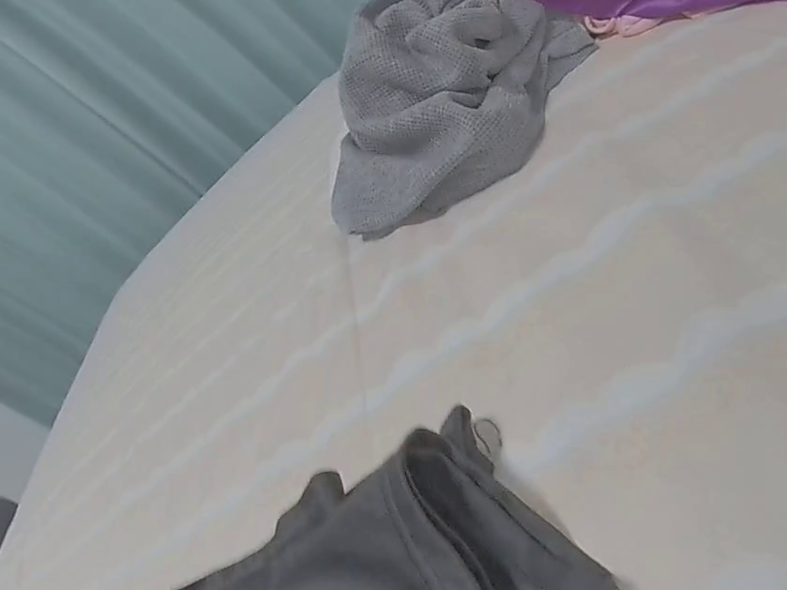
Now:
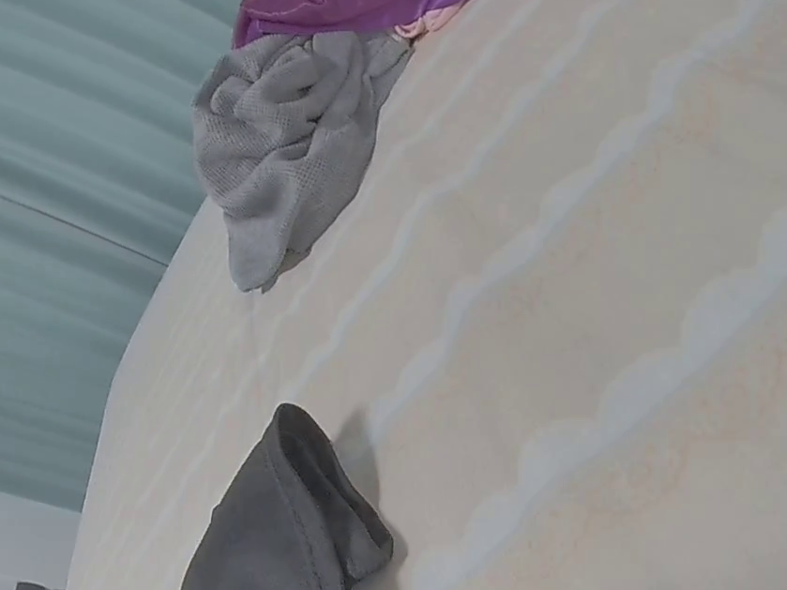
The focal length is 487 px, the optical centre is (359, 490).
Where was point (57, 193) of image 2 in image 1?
[109, 88]
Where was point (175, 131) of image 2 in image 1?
[245, 50]
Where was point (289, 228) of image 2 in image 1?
[438, 179]
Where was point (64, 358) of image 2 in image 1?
[67, 261]
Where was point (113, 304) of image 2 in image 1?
[133, 216]
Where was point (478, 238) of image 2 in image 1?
[723, 269]
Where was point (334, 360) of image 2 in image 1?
[494, 342]
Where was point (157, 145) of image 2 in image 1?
[226, 67]
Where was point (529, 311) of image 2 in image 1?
out of view
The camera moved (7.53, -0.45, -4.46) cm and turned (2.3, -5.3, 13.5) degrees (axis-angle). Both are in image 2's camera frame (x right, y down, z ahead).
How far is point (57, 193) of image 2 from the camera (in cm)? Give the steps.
Same point in image 1: (109, 88)
Lens distortion: too large to triangulate
Estimated depth ≈ 125.2 cm
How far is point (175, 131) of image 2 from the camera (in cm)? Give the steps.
Same point in image 1: (245, 50)
Lens distortion: too large to triangulate
Estimated depth ≈ 119.8 cm
